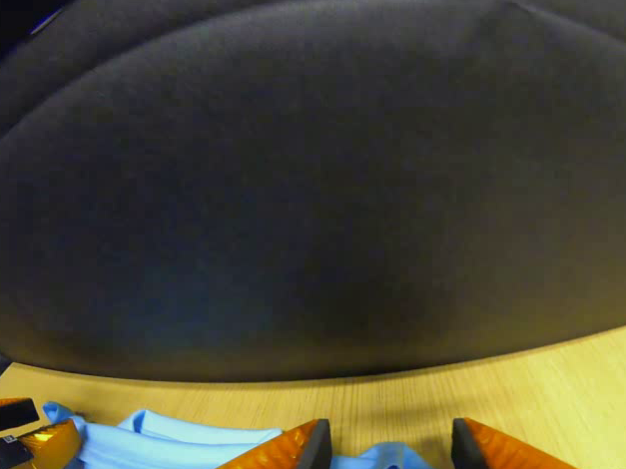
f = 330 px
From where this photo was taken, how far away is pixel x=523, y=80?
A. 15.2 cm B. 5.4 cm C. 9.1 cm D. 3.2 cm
C.
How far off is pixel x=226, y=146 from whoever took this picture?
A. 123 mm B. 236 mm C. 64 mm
A.
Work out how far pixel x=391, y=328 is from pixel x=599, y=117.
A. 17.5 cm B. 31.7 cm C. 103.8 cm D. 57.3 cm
A.
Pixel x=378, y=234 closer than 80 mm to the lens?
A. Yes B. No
B.
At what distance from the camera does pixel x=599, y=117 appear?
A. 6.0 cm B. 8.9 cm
B.
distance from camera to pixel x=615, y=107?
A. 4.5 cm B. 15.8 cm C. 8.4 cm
C.
